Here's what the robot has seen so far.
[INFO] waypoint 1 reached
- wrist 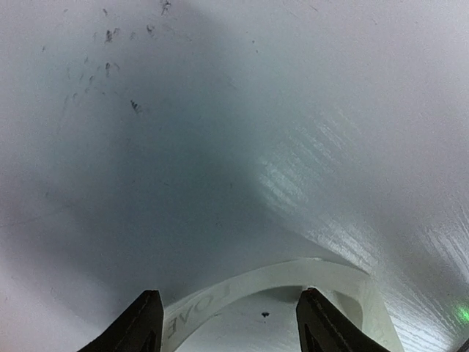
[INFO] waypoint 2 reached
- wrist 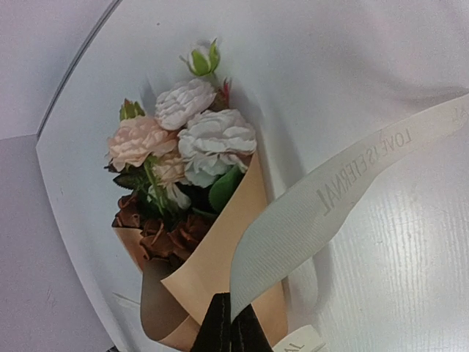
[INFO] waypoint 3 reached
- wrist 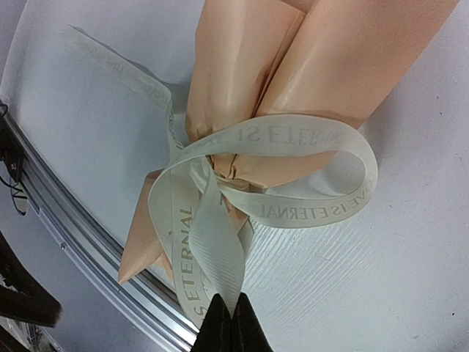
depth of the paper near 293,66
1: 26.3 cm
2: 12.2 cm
2: 12.2 cm
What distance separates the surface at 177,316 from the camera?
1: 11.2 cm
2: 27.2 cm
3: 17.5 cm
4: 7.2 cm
2: 27.2 cm
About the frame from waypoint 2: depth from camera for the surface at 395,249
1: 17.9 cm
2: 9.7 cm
1: 17.9 cm
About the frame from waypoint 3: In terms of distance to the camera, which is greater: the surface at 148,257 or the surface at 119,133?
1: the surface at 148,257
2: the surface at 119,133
2: the surface at 119,133
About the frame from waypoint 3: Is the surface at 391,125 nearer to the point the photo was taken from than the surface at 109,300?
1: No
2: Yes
2: Yes
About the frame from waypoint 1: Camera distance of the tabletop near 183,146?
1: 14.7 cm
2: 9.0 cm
2: 9.0 cm
